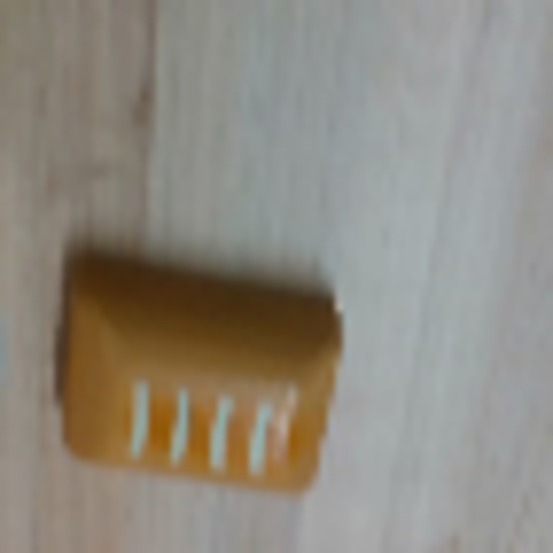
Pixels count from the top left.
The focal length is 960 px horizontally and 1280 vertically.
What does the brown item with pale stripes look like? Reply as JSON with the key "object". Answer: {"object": "toy loaf of bread"}
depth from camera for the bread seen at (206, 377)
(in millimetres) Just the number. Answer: 324
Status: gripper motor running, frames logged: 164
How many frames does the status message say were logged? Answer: 164 frames
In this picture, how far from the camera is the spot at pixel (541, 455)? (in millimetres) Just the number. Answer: 373
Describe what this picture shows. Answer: A brown, block-shaped object with four pale stripes, resembling a toy loaf of bread, rests on a pale wood-grain surface.
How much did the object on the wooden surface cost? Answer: The photo can't show what it cost, so I can't tell.
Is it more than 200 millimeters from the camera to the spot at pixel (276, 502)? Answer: Yep.
